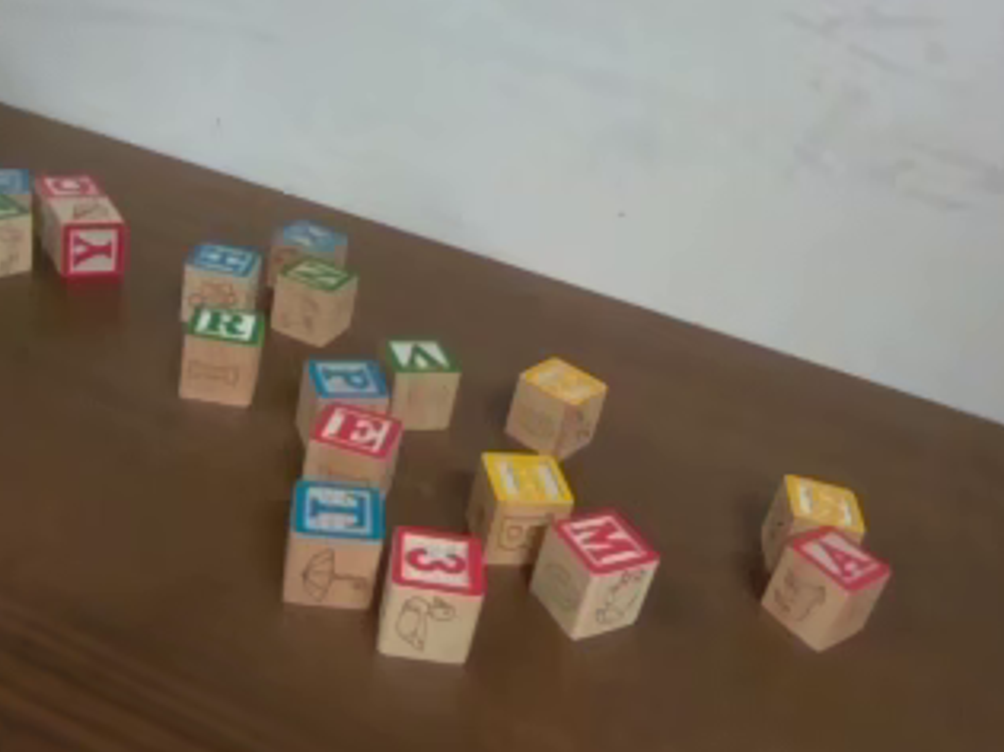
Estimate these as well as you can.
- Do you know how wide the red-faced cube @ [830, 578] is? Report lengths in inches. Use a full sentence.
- The breadth of the red-faced cube @ [830, 578] is about 1.5 in.
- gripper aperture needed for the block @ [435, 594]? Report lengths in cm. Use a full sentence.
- The block @ [435, 594] is roughly 2.9 cm across.
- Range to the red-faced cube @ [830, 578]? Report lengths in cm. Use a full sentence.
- In this image, the depth of the red-faced cube @ [830, 578] is roughly 37.6 cm.
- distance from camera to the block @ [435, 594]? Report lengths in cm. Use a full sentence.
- Along the camera's viewing axis, the block @ [435, 594] is 32.7 cm out.
